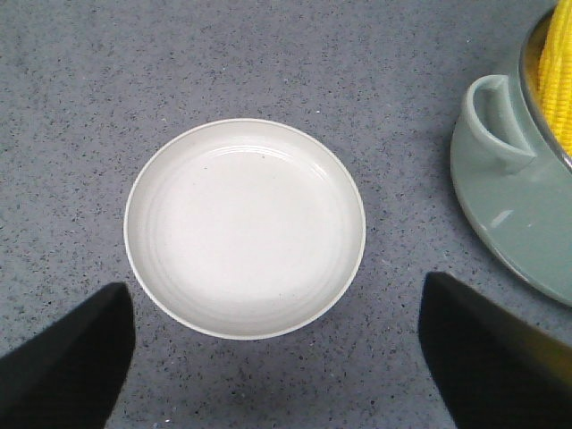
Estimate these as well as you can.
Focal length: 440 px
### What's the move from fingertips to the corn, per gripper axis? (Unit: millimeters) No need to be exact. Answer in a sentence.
In gripper coordinates, the offset from the fingertips to the corn is 200 millimetres to the right, 41 millimetres up and 224 millimetres forward.

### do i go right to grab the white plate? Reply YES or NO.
NO.

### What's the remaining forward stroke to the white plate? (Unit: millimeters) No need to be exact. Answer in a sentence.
The forward offset of the white plate from the gripper's fingertips along the gripper's pointing direction is 236 millimetres.

